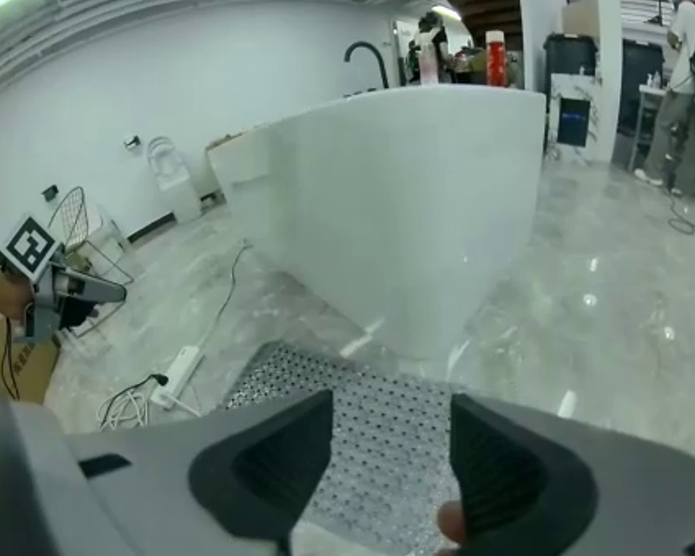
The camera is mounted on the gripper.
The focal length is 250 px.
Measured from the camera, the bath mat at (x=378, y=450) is 0.439 metres away.
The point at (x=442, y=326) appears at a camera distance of 0.526 metres.
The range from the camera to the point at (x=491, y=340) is 0.563 metres.
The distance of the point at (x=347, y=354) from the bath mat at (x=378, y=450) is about 0.273 metres.
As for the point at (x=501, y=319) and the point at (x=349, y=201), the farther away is the point at (x=501, y=319).
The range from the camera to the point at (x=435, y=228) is 0.381 metres.
